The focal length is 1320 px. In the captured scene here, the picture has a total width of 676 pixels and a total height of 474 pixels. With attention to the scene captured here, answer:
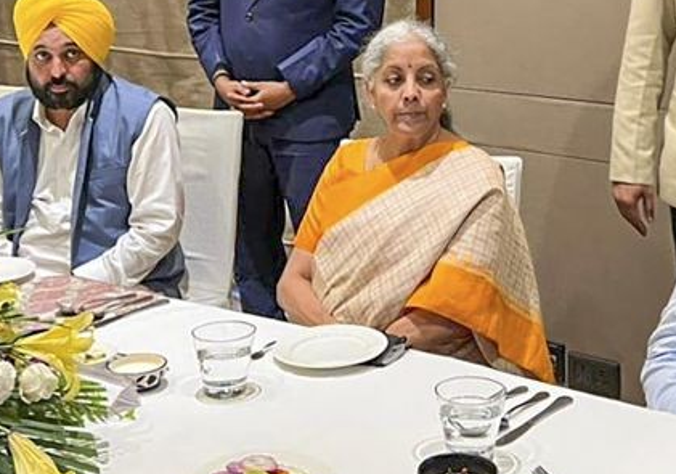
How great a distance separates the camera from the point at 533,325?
97.8 inches

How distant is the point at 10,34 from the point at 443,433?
4.28 metres

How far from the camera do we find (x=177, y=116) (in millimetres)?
2945

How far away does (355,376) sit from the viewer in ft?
6.12

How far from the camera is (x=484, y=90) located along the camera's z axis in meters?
3.74

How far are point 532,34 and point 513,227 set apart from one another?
120 cm

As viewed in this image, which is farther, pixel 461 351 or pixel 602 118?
pixel 602 118

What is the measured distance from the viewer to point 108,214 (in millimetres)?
2901

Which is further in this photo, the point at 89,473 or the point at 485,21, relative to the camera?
the point at 485,21

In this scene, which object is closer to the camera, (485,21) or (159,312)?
(159,312)

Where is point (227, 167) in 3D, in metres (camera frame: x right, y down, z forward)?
(-0.24, -0.15, 2.86)

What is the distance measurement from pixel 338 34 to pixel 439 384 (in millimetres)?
2004

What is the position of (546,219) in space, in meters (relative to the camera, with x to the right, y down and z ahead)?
(0.58, -0.05, 3.67)

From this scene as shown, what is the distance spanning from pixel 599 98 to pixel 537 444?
206 cm

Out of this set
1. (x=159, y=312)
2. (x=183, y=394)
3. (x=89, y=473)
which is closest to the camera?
(x=89, y=473)

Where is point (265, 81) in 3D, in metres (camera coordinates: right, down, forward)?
(-0.20, -0.43, 3.61)

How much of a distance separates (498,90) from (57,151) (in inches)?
52.5

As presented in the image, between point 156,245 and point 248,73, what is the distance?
954 millimetres

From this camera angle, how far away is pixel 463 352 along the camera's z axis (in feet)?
8.19

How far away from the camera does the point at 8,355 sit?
5.00ft

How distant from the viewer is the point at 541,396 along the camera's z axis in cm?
176

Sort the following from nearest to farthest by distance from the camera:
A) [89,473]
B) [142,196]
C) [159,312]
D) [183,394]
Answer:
[89,473]
[183,394]
[159,312]
[142,196]

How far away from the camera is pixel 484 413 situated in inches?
60.1
